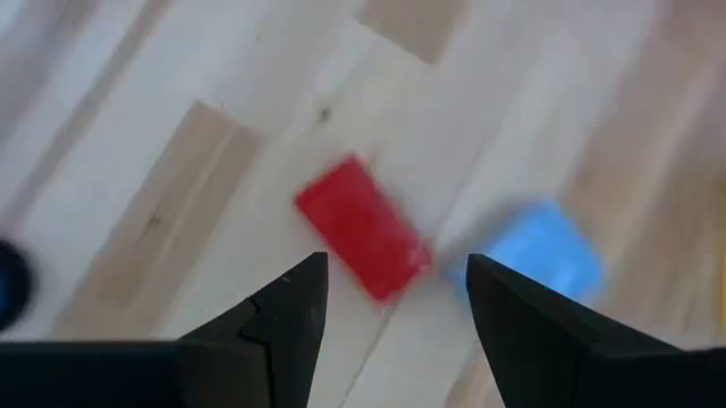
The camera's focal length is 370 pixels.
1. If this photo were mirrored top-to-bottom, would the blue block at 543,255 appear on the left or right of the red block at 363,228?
right
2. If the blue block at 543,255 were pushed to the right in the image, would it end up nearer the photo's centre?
no
